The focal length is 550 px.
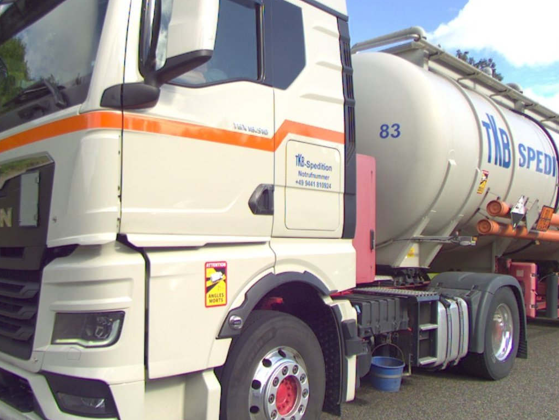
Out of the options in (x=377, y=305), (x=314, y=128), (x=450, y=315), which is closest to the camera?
(x=314, y=128)

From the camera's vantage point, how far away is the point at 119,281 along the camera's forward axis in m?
2.73

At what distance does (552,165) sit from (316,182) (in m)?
5.28

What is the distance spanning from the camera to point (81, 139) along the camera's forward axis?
282 centimetres

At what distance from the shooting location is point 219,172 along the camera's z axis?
3155 mm

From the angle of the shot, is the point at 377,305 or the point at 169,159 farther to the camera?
the point at 377,305

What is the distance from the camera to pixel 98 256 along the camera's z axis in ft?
9.09

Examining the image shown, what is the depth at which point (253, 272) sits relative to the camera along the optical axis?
130 inches

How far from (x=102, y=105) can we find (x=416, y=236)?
406cm

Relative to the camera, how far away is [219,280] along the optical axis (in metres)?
3.11

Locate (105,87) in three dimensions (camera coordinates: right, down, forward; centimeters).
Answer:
(-89, -61, 274)

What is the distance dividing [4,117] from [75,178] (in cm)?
133

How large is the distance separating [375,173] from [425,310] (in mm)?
1387

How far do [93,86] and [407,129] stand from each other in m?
3.60

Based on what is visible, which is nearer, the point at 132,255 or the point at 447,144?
the point at 132,255

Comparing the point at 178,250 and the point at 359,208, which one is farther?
the point at 359,208

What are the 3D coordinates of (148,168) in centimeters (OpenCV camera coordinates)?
(-69, -21, 281)

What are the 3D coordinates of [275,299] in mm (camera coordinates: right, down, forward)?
(-35, 726, 4628)

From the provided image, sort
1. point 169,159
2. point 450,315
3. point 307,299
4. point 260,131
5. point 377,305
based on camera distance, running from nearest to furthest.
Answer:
point 169,159 → point 260,131 → point 307,299 → point 377,305 → point 450,315

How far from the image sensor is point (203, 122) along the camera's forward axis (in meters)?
3.07

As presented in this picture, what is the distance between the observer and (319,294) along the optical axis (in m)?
4.11

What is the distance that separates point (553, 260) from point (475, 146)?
6.10m

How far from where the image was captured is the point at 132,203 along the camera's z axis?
2724 millimetres
